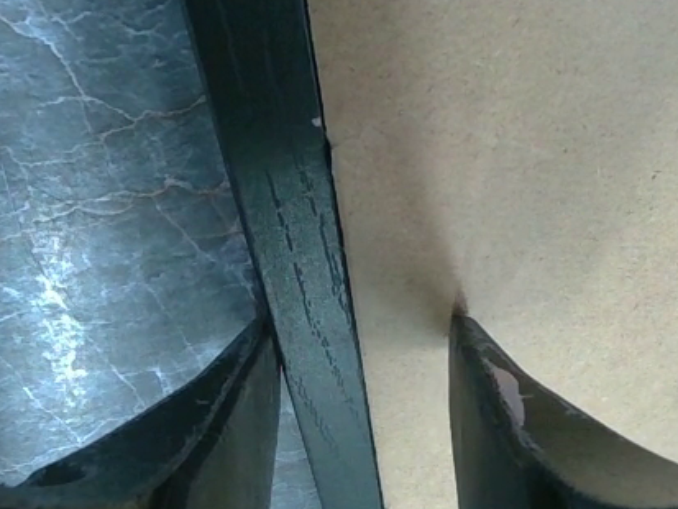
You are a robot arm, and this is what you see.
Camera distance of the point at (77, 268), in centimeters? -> It's about 13.1 centimeters away.
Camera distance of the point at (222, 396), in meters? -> It's 0.100 meters away.
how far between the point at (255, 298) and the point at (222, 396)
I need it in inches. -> Roughly 1.8 inches.
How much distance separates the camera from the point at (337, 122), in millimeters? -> The point at (337, 122) sits about 110 millimeters away.
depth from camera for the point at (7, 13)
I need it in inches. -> It's about 3.9 inches away.
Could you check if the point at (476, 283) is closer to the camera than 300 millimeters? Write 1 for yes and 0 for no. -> 1
